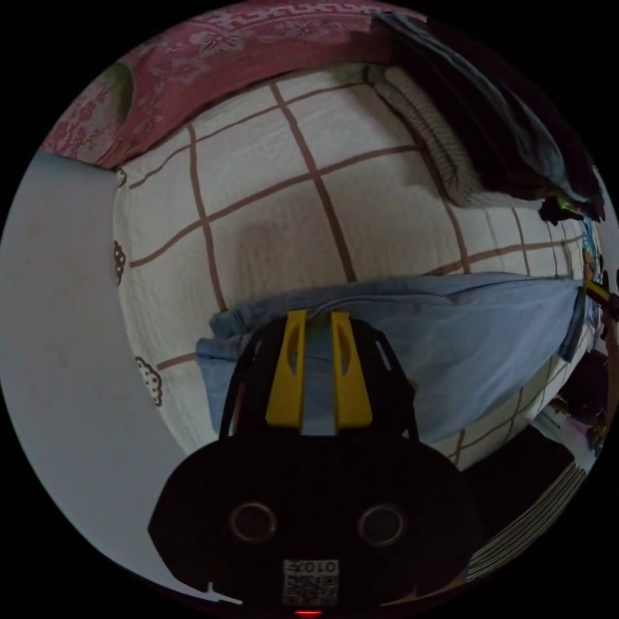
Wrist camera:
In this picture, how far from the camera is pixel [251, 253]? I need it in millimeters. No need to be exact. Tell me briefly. Looks like 251 mm.
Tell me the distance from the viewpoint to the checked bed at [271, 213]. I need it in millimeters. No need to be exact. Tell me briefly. Approximately 242 mm.
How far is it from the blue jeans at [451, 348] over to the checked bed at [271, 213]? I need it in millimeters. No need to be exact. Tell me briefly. ~371 mm
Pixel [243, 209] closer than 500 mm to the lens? yes
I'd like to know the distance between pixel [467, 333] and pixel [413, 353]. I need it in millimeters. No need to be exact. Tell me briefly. approx 118 mm
